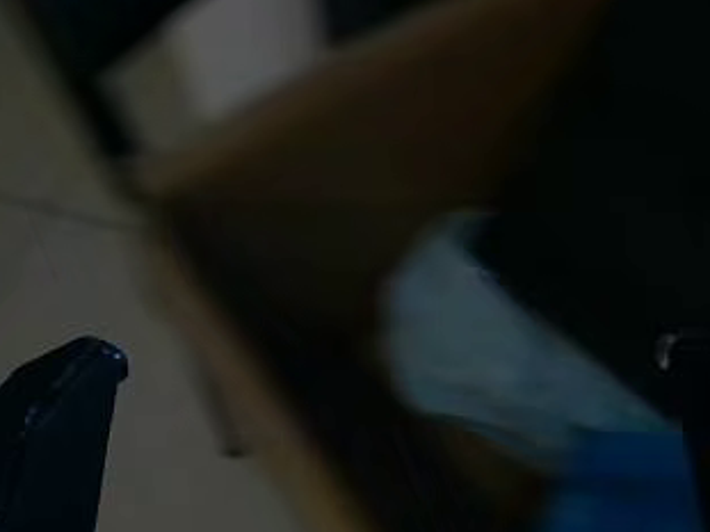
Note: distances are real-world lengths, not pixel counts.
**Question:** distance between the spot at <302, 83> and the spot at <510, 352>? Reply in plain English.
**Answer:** ~6.1 inches

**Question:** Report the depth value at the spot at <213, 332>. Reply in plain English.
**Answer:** Depth: 12.2 inches.

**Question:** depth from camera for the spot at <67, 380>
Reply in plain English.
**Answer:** It's about 3.6 inches away.

